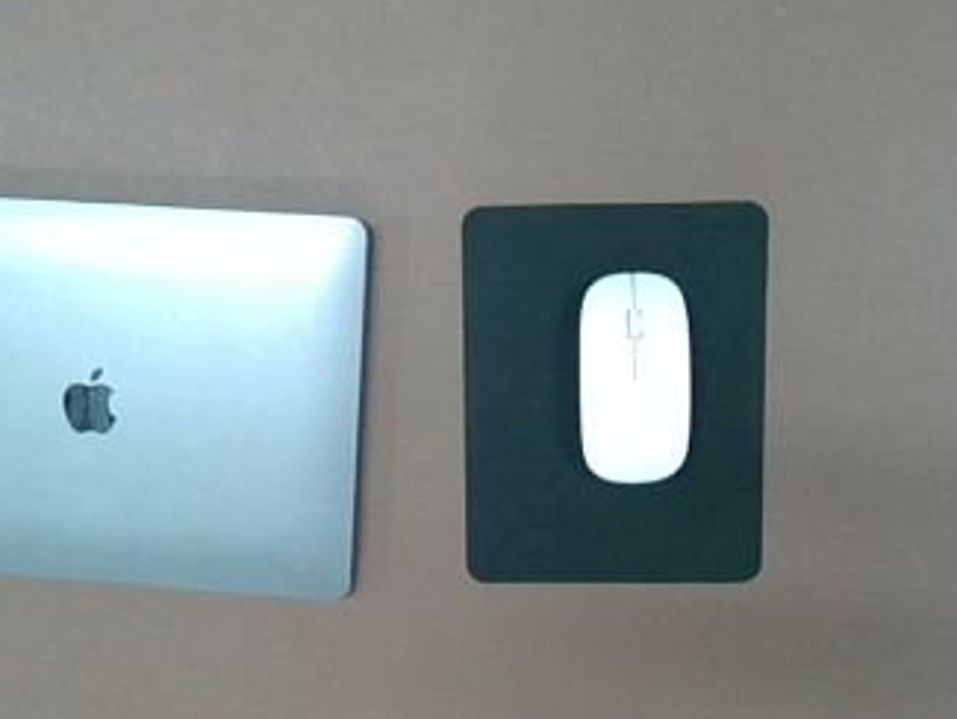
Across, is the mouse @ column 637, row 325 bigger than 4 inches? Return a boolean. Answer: false
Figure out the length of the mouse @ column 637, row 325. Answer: roughly 4.4 inches
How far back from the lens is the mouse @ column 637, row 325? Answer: roughly 23.3 inches
